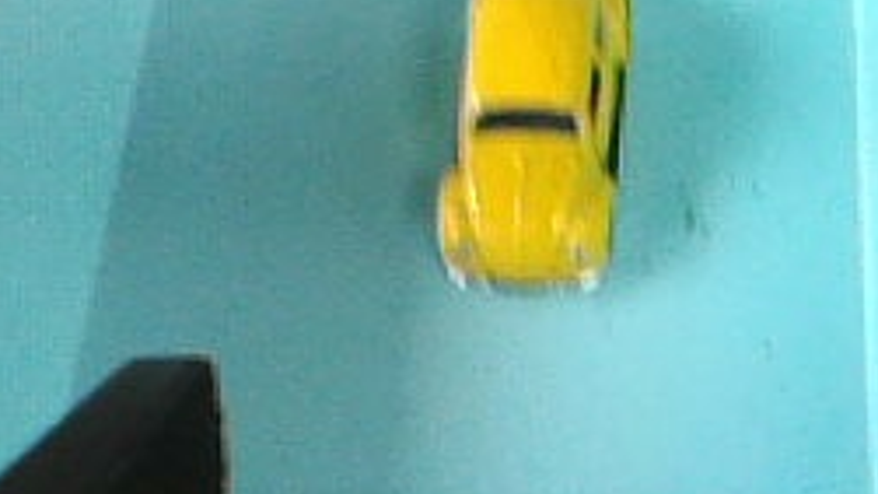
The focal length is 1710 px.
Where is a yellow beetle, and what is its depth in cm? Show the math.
Position in the image: (529, 197)
Edges: (463, 107), (620, 120)
Size in pixels = √((620 - 463)² + (120 - 107)²) = 158 px
Real size ≈ 4.3 cm
Distance from the camera = focal length × real size / size in pixels = 1710 × 4.3 / 158 = 46.5 cm
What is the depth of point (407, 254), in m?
0.498
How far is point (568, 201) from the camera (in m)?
0.451
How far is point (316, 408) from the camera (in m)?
0.474
